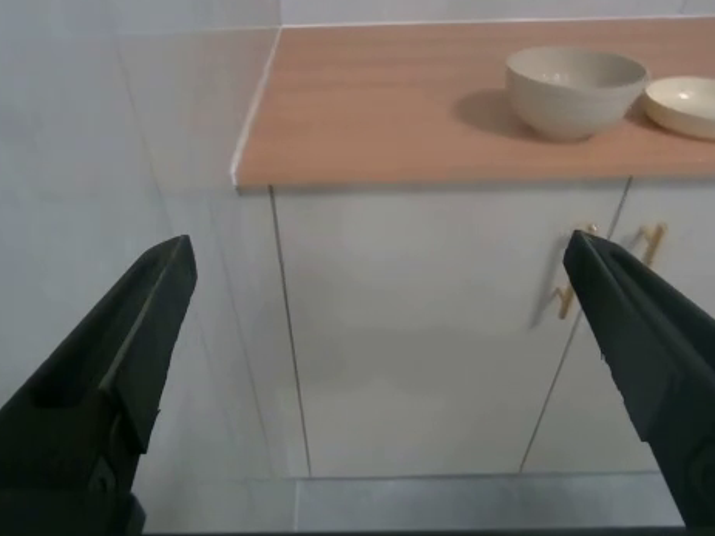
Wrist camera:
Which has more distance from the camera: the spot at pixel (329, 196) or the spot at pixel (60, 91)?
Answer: spot at pixel (329, 196)
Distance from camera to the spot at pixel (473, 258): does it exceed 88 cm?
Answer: nope
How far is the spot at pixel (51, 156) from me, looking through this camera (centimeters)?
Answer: 18.3
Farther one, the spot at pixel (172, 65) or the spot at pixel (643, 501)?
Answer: spot at pixel (643, 501)
